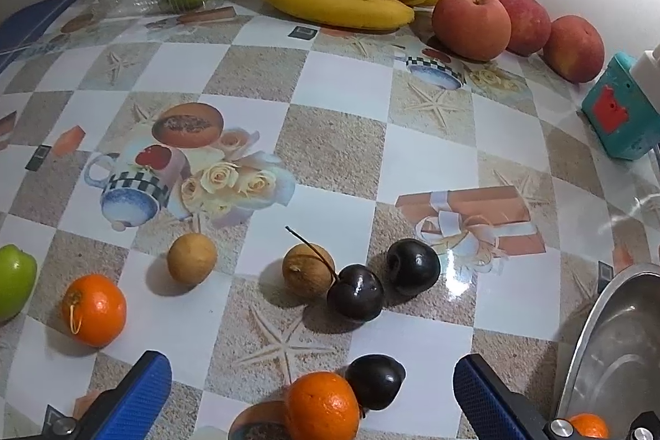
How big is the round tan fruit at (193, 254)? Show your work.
True span ~ 2.6 cm
Edge pixels: (175, 279), (207, 237)
Apparent span = sqrt((207 - 175)**2 + (279 - 237)**2) = 53 px
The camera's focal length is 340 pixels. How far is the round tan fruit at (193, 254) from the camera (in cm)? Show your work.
Depth = focal length * true span / apparent span = 340 * 2.6 / 53 = 16.7 cm
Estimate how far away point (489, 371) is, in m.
0.09
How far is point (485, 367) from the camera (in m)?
0.09
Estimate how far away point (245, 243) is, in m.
0.18
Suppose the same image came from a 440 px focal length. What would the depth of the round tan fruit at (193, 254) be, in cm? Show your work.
Depth = focal length * true span / apparent span = 440 * 2.6 / 53 = 21.6 cm
